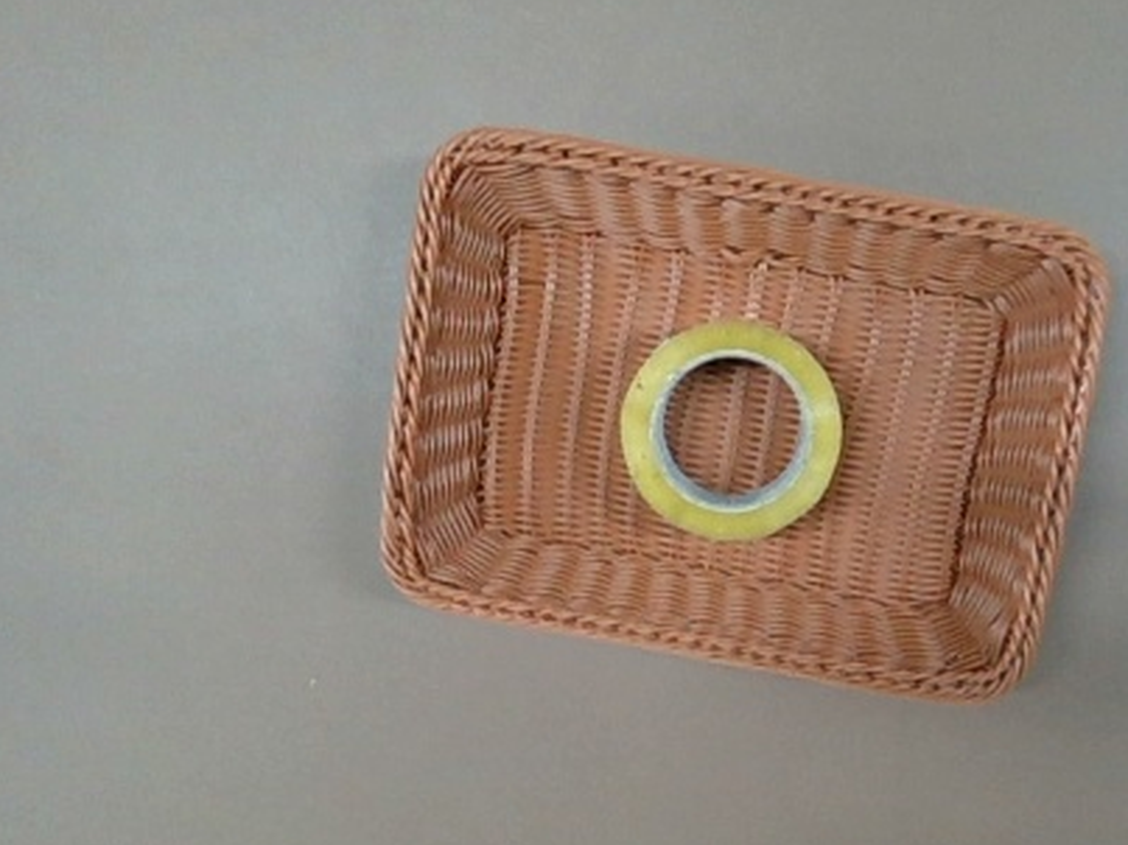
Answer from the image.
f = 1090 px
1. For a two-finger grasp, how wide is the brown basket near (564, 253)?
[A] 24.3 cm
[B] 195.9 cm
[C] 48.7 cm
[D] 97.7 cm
[A] 24.3 cm
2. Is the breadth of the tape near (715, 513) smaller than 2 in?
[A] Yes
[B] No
[B] No
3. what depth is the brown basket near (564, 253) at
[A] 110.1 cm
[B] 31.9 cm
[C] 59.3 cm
[C] 59.3 cm
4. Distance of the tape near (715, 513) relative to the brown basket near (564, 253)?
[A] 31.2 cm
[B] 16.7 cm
[B] 16.7 cm
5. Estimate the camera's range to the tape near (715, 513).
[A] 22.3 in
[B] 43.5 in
[A] 22.3 in
